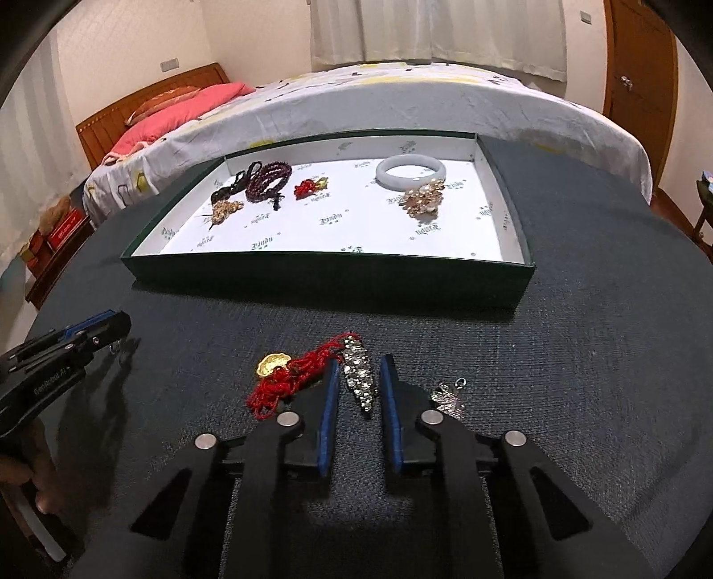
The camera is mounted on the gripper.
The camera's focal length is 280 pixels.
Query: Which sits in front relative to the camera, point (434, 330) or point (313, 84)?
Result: point (434, 330)
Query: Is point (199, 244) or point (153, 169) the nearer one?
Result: point (199, 244)
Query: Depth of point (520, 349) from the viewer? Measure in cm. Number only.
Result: 12.2
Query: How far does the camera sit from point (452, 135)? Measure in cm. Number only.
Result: 24.2
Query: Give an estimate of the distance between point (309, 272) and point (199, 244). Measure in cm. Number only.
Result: 15.3
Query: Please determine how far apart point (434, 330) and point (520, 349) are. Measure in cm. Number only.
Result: 4.8
